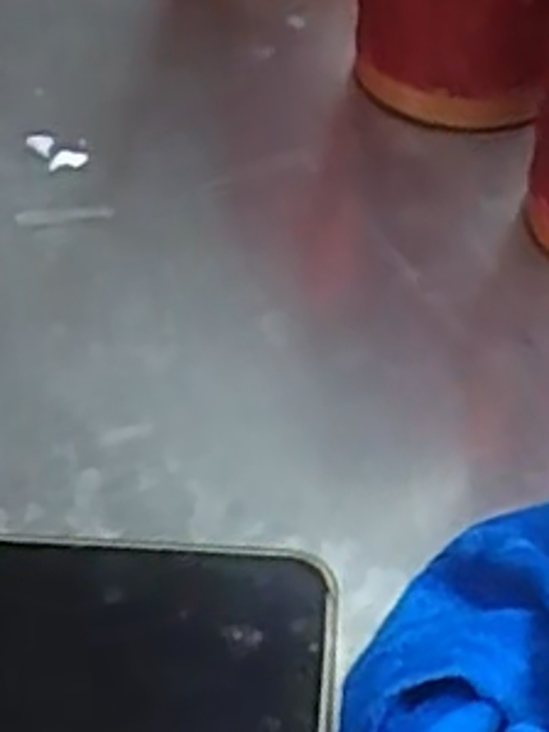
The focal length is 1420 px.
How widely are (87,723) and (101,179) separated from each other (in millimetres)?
239

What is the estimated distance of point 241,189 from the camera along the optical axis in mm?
512

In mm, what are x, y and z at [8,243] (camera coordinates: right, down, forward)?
(-89, -42, 489)

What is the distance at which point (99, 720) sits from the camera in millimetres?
337

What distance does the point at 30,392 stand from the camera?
43.5cm

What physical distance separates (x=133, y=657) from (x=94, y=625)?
0.014 metres

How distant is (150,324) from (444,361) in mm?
95

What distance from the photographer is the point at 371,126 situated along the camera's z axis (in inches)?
21.75

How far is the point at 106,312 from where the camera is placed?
0.467m

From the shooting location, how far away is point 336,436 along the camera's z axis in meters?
0.417

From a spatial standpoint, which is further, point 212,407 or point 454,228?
point 454,228

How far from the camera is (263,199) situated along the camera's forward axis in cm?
50.6

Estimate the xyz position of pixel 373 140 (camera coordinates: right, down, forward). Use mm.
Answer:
(38, -87, 545)

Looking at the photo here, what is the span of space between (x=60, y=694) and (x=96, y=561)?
0.040m

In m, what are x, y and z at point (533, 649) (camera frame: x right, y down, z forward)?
(0.060, 0.066, 0.324)

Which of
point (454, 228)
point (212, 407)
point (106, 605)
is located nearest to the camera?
point (106, 605)

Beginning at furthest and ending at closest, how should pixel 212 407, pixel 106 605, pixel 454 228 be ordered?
1. pixel 454 228
2. pixel 212 407
3. pixel 106 605

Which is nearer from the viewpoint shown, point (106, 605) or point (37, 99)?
point (106, 605)

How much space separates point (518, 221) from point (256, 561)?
18.9 cm

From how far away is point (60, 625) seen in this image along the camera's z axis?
14.14 inches

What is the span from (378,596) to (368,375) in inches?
3.21

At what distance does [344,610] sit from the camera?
0.375 metres

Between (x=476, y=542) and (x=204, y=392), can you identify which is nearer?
(x=476, y=542)
